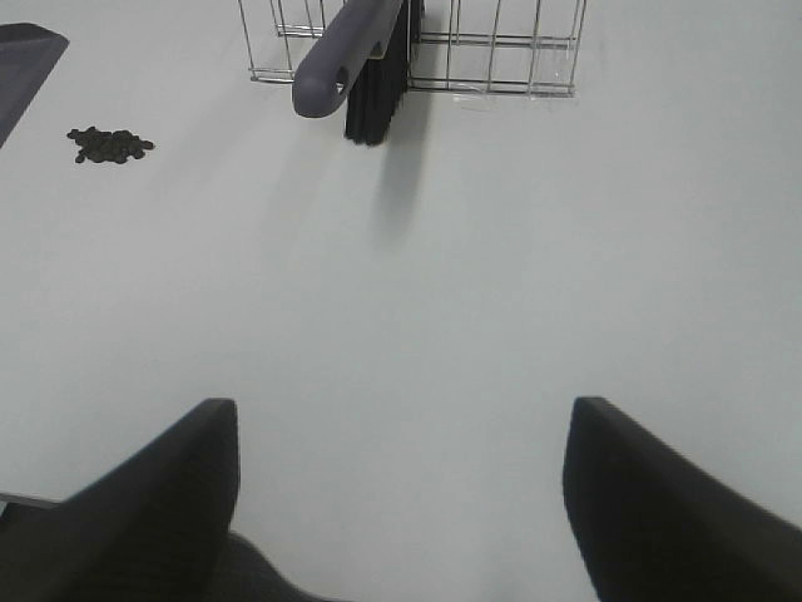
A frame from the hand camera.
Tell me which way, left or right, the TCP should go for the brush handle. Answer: left
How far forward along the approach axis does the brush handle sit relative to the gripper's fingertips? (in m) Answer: ~0.328 meters
